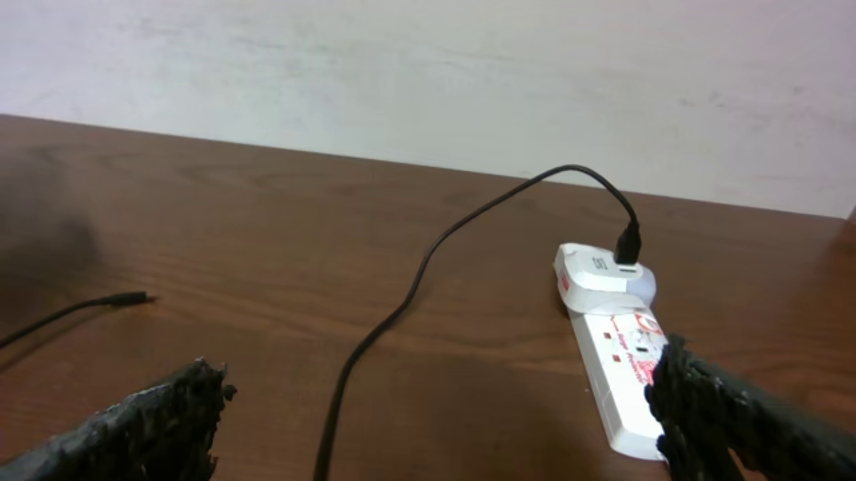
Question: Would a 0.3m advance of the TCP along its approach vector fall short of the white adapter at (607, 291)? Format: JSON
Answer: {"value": false}

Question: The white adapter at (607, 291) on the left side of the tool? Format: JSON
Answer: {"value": false}

